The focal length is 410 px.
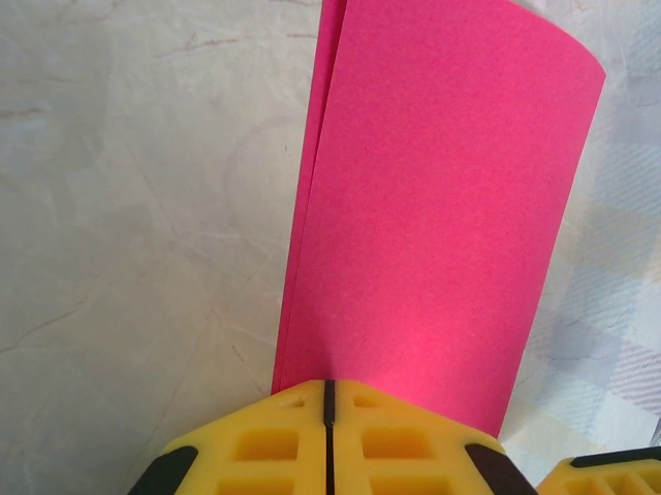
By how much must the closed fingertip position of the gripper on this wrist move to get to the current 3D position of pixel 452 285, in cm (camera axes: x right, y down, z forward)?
(3.4, -2.5, 1.8)

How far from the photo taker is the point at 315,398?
79mm

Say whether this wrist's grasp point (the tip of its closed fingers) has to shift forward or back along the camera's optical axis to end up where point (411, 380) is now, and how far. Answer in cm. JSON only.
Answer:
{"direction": "forward", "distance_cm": 1.8}

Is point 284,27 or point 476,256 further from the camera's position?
point 476,256

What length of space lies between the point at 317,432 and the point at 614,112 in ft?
0.524

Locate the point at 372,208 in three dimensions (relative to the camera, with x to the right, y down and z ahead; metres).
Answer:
(0.010, -0.008, 0.085)

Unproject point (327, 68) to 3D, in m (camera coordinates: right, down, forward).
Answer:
(0.001, -0.031, 0.070)

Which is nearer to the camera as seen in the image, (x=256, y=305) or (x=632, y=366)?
(x=256, y=305)

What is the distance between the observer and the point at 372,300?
0.093 metres

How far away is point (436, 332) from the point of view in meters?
0.112

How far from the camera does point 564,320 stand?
0.591ft

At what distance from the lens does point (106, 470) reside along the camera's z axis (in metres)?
0.066

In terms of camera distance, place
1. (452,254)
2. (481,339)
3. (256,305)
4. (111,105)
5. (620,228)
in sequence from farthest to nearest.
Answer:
(620,228) > (481,339) > (452,254) > (256,305) > (111,105)

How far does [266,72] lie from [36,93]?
3.1cm

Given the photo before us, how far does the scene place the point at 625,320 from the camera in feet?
0.813

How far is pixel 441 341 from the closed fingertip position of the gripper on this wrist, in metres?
0.040

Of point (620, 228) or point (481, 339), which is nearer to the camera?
point (481, 339)

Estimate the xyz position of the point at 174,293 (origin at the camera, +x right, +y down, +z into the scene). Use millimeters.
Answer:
(-24, 7, 65)

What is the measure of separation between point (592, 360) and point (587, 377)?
0.44 inches

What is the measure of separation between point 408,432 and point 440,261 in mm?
48

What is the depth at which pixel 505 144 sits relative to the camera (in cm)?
10.8

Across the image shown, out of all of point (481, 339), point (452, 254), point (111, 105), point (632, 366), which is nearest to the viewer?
point (111, 105)

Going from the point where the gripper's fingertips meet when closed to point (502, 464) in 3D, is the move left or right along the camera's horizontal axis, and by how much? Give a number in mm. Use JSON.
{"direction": "right", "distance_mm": 25}

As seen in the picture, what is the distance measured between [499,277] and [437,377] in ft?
0.121

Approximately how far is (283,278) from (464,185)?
54 millimetres

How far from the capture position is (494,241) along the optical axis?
118 mm

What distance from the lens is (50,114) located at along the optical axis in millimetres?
48
